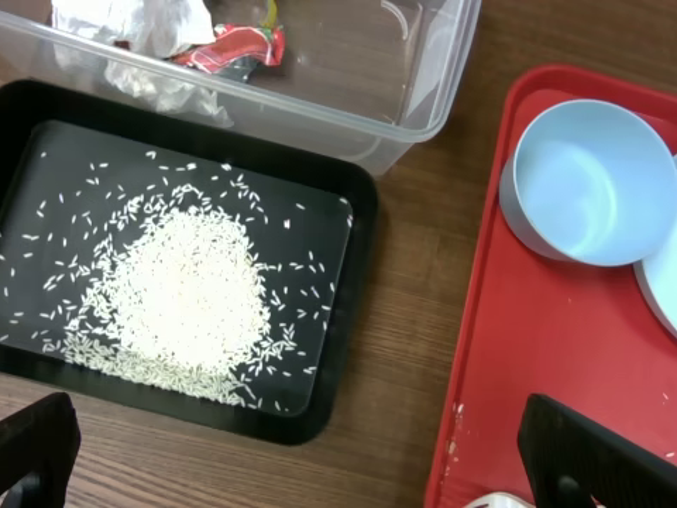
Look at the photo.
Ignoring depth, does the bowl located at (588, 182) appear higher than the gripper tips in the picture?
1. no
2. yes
2

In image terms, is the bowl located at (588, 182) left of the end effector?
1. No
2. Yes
1

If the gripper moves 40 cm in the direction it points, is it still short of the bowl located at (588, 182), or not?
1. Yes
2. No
2

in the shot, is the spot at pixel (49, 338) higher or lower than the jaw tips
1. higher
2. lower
1

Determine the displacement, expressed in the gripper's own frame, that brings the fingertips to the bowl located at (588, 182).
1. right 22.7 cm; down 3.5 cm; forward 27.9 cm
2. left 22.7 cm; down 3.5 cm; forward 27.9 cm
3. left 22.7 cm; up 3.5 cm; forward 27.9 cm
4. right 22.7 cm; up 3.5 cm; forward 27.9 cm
1

